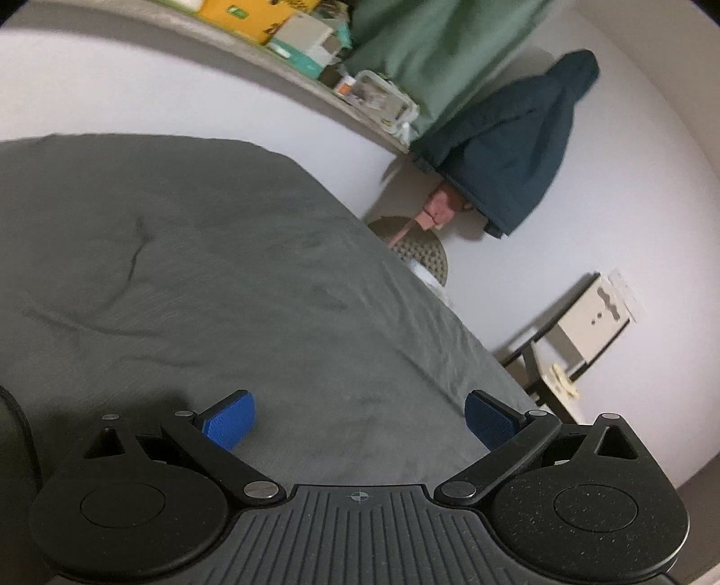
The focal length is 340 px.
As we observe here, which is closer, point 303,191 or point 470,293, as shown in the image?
point 303,191

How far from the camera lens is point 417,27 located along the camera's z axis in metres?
0.873

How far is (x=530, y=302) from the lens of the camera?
152.6 cm

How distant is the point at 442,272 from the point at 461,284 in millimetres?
117

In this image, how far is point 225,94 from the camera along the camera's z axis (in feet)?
1.220

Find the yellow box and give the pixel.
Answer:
[251,16]

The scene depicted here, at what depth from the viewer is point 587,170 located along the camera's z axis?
1.241 m

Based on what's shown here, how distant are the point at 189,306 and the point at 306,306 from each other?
93mm

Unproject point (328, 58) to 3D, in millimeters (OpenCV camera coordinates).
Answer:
(-91, -714, 741)

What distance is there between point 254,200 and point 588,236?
5.309 ft

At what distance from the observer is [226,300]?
7.42 inches

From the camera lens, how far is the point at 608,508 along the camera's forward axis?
4.3 centimetres

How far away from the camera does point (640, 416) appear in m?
1.457

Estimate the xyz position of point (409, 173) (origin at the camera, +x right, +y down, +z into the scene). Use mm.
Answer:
(207, -607, 1356)

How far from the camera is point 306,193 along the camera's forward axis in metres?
0.412

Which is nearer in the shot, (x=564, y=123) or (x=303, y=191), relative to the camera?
(x=303, y=191)

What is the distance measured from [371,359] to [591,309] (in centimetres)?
158.3

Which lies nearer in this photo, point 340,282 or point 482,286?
point 340,282
